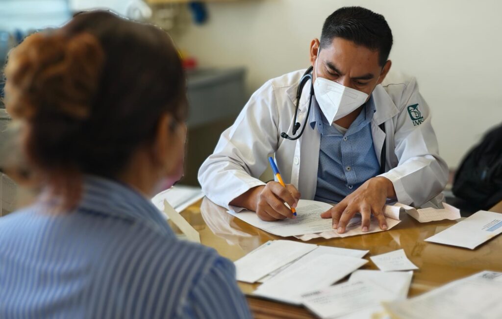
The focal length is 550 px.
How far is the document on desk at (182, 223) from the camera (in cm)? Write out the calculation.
Edge pixels: (163, 205), (200, 242)
Real size ≈ 12.7 cm
Size in pixels = √((200 − 163)² + (242 − 205)²) = 52 px
Depth = focal length × real size / size in pixels = 550 × 12.7 / 52 = 134.3 cm
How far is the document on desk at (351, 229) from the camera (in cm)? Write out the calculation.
Edge pixels: (302, 240), (400, 208)
Real size ≈ 24.4 cm
Size in pixels = √((400 − 302)² + (240 − 208)²) = 103 px
Depth = focal length × real size / size in pixels = 550 × 24.4 / 103 = 130.3 cm
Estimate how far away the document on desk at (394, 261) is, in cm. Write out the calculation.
Edge pixels: (370, 257), (418, 268)
Real size ≈ 9.9 cm
Size in pixels = √((418 − 370)² + (268 − 257)²) = 49 px
Depth = focal length × real size / size in pixels = 550 × 9.9 / 49 = 111.1 cm
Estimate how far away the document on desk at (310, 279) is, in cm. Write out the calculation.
Edge pixels: (253, 294), (367, 260)
Real size ≈ 22.0 cm
Size in pixels = √((367 − 253)² + (294 − 260)²) = 119 px
Depth = focal length × real size / size in pixels = 550 × 22.0 / 119 = 101.7 cm
